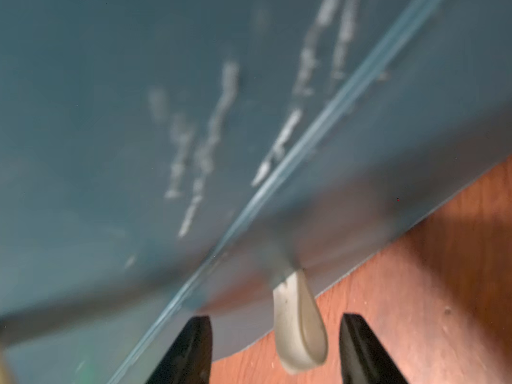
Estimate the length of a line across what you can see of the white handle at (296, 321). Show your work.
Physical size ≈ 1.4 cm
Edge pixels: (273, 328), (321, 315)
Size in the image = √((321 - 273)² + (328 - 315)²) = 50 px
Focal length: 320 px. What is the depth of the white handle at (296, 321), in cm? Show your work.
Distance = focal length · physical size / size in the image = 320 · 1.4 / 50 = 9.0 cm
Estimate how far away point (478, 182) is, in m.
0.094
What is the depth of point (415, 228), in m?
0.107
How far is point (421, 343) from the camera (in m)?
0.103
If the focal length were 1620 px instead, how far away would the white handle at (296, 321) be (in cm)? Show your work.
Distance = focal length · physical size / size in the image = 1620 · 1.4 / 50 = 45.4 cm
